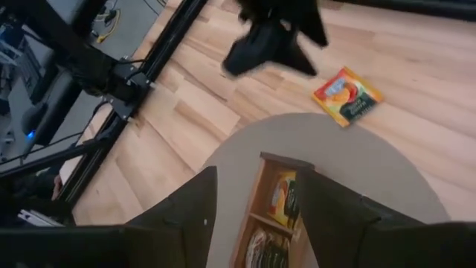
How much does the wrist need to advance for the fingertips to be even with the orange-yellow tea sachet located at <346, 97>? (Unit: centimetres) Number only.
24.2
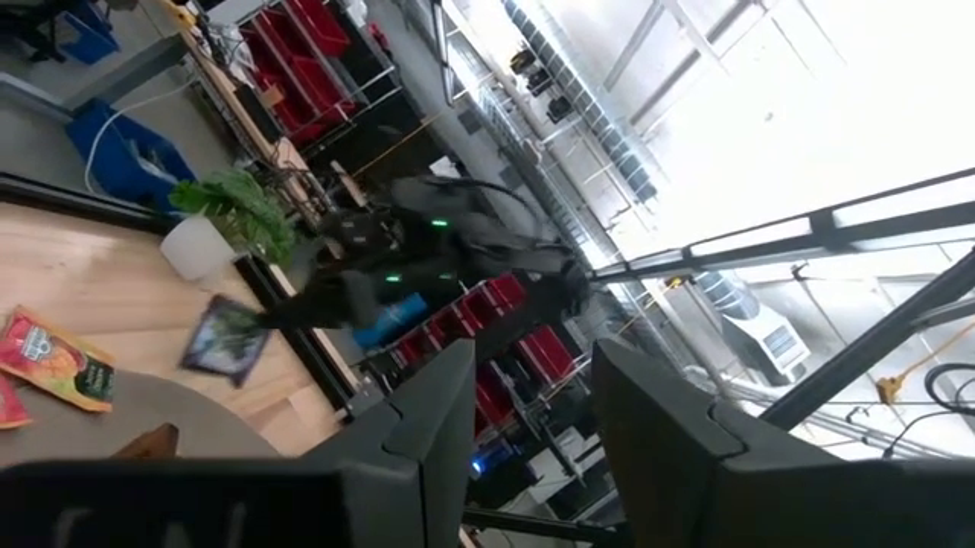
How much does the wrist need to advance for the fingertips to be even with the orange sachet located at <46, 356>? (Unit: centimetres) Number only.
19.6
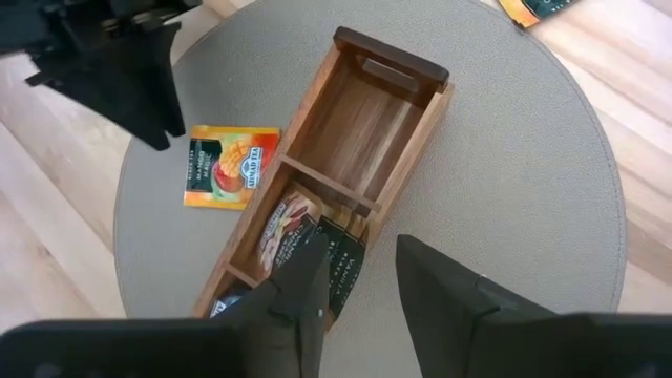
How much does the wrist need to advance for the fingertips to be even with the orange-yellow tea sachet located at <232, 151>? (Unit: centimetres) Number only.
16.8
